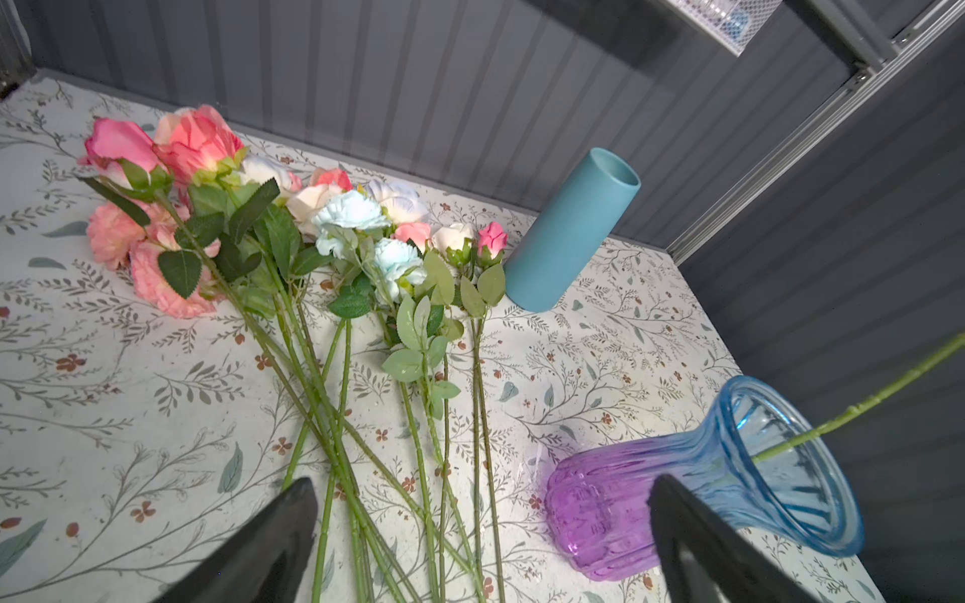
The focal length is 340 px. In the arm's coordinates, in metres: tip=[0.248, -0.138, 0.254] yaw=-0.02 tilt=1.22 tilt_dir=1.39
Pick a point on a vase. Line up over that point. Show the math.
Vase: at (755, 497)
Where the gripper would land: (355, 578)
Offset right in the image ≈ 0.183 m
Offset up in the image ≈ 0.023 m
Image right, in the arm's axes = (cos(yaw), sin(yaw)) = (cos(-0.02), sin(-0.02)) = (1.000, -0.020)
Image up, in the arm's axes = (-sin(yaw), cos(yaw)) = (0.020, 1.000)
Move = offset right × image right + offset up × image up = 0.183 × (1.000, -0.020) + 0.023 × (0.020, 1.000) = (0.183, 0.019) m
Goal = tip + move = (0.248, -0.138) + (0.183, 0.019) = (0.431, -0.119) m
Distance to move = √(0.183² + 0.019²) = 0.184 m
Lined up before moving (within 0.02 m)? 0.184 ≥ 0.02, so no
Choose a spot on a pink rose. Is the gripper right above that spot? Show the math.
Pink rose: at (196, 139)
Where the gripper would land: (355, 578)
Offset right in the image ≈ -0.222 m
Offset up in the image ≈ 0.286 m
Image right, in the arm's axes = (cos(yaw), sin(yaw)) = (cos(-0.02), sin(-0.02)) = (1.000, -0.020)
Image up, in the arm's axes = (-sin(yaw), cos(yaw)) = (0.020, 1.000)
Move = offset right × image right + offset up × image up = -0.222 × (1.000, -0.020) + 0.286 × (0.020, 1.000) = (-0.216, 0.290) m
Goal = tip + move = (0.248, -0.138) + (-0.216, 0.290) = (0.032, 0.152) m
Distance to move = √((-0.216)² + 0.290²) = 0.362 m
Lined up (within 0.02 m)? 0.362 ≥ 0.02, so no
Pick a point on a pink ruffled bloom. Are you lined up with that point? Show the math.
Pink ruffled bloom: at (118, 139)
Where the gripper would land: (355, 578)
Offset right in the image ≈ -0.262 m
Offset up in the image ≈ 0.256 m
Image right, in the arm's axes = (cos(yaw), sin(yaw)) = (cos(-0.02), sin(-0.02)) = (1.000, -0.020)
Image up, in the arm's axes = (-sin(yaw), cos(yaw)) = (0.020, 1.000)
Move = offset right × image right + offset up × image up = -0.262 × (1.000, -0.020) + 0.256 × (0.020, 1.000) = (-0.257, 0.261) m
Goal = tip + move = (0.248, -0.138) + (-0.257, 0.261) = (-0.009, 0.123) m
Distance to move = √((-0.257)² + 0.261²) = 0.366 m
Lined up (within 0.02 m)? 0.366 ≥ 0.02, so no
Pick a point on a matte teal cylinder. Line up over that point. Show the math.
Matte teal cylinder: at (578, 218)
Where the gripper would land: (355, 578)
Offset right in the image ≈ 0.164 m
Offset up in the image ≈ 0.313 m
Image right, in the arm's axes = (cos(yaw), sin(yaw)) = (cos(-0.02), sin(-0.02)) = (1.000, -0.020)
Image up, in the arm's axes = (-sin(yaw), cos(yaw)) = (0.020, 1.000)
Move = offset right × image right + offset up × image up = 0.164 × (1.000, -0.020) + 0.313 × (0.020, 1.000) = (0.170, 0.310) m
Goal = tip + move = (0.248, -0.138) + (0.170, 0.310) = (0.418, 0.172) m
Distance to move = √(0.170² + 0.310²) = 0.354 m
Lined up before moving (within 0.02 m)? 0.354 ≥ 0.02, so no
